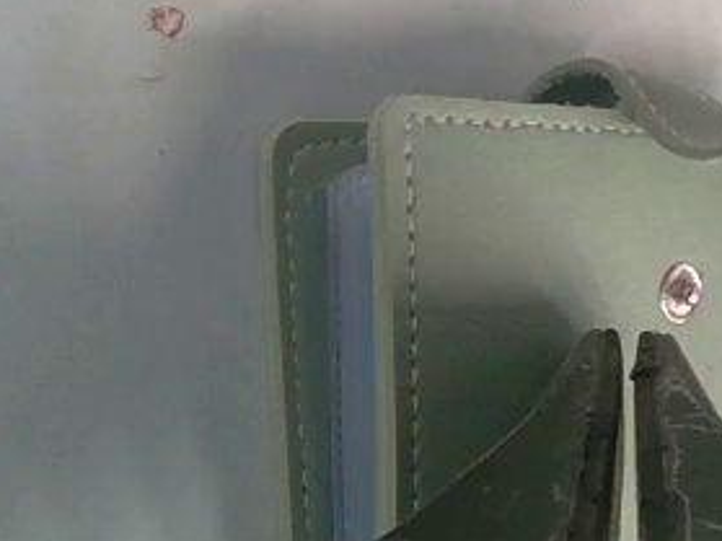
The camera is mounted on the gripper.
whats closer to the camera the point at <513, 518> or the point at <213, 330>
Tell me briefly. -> Should be the point at <513, 518>.
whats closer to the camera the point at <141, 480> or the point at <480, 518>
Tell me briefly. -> Should be the point at <480, 518>.
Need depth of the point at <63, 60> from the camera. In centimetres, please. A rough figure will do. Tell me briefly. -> It's about 13 centimeters away.
